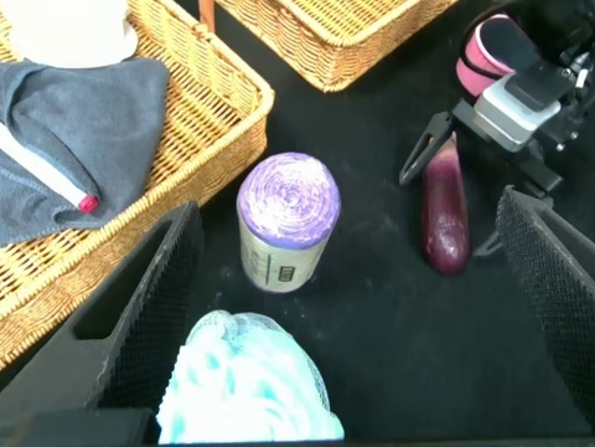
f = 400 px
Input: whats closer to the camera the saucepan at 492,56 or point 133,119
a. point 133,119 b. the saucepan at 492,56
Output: a
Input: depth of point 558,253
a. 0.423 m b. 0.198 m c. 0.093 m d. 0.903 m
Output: c
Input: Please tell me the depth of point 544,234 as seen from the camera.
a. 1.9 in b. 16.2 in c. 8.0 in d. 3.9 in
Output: d
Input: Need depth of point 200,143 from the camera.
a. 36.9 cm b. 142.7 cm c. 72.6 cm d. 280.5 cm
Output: a
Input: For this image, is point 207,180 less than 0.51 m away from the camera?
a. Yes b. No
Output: a
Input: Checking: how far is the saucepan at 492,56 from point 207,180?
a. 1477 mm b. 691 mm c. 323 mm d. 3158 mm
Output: c
